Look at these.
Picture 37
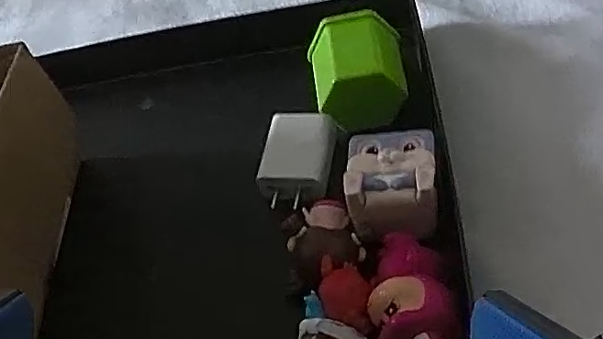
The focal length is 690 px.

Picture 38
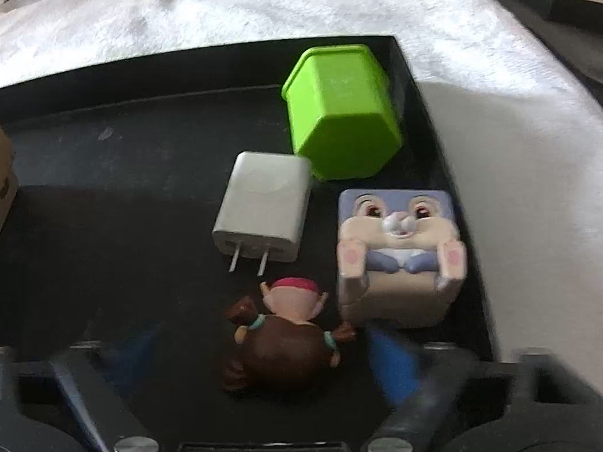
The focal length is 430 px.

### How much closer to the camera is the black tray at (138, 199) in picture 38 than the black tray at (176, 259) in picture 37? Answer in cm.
12.8

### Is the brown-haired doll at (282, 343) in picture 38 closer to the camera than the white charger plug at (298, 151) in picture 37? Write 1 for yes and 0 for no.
1

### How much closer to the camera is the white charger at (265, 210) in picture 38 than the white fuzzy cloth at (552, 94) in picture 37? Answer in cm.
16.7

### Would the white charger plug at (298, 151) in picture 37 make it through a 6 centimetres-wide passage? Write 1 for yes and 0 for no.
1

